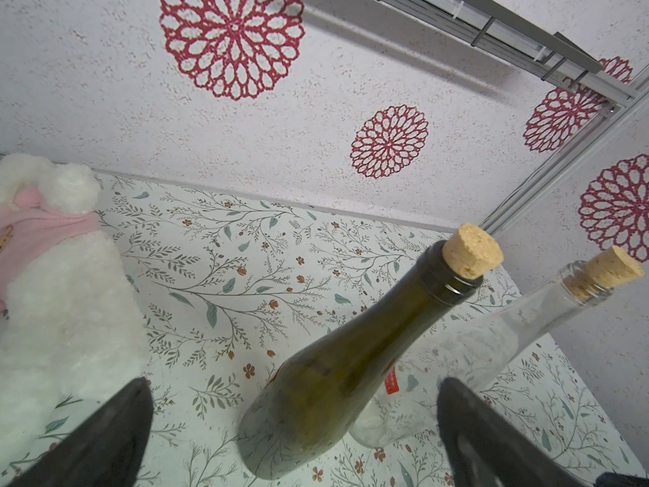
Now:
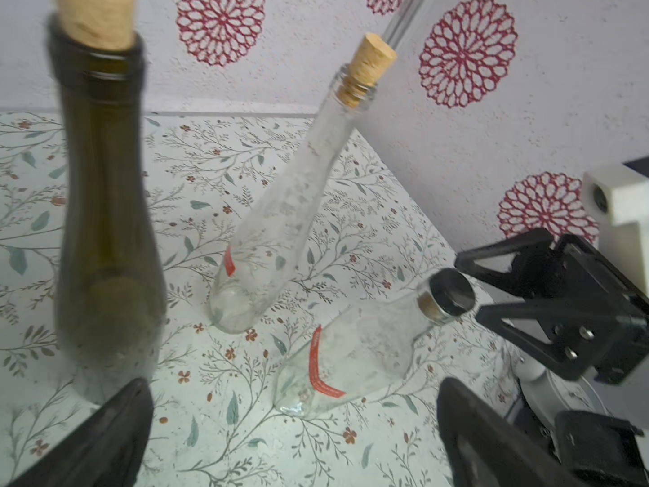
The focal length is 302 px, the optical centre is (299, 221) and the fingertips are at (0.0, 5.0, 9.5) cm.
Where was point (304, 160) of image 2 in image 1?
[511, 324]
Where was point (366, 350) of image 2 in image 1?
out of view
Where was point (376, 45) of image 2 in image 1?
[623, 260]
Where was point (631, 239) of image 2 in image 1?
out of view
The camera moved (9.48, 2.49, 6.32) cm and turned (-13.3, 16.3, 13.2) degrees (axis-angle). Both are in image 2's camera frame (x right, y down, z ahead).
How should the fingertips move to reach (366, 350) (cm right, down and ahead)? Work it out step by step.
Match in image 1: out of view, so can't triangulate
Depth ≈ 24.8 cm
Right of the camera ≈ 5.5 cm
Down from the camera ≈ 10.0 cm
From the fingertips = (right, down, depth) − fingertips = (5.5, 10.0, 24.8) − (0.0, 5.0, 9.5) = (5.5, 5.0, 15.3) cm
If I closed now, would that point be between the fingertips? no
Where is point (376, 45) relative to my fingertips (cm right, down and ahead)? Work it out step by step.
Match in image 1: (623, 260)
Lens distortion: small
Without the rotation = (623, 260) rotated by (13.3, -16.3, -13.2) degrees = (476, 137)
Disparity in x = 476 − 376 = 100 px
Pixels from centre = 476 − 299 = 177 px
Depth = (focal length × move right − pixels from centre × move ahead) / disparity = (302 × 9.48 − 177 × 6.32) / 100 = (2862.96 − 1118.64) / 100 = 1744.32 / 100 = 17.4 cm
Right of the camera ≈ 4.5 cm
Down from the camera ≈ -9.5 cm
From the fingertips = (right, down, depth) − fingertips = (4.5, -9.5, 17.4) − (0.0, 5.0, 9.5) = (4.5, -14.5, 7.9) cm
If I closed now, would that point be between the fingertips? no
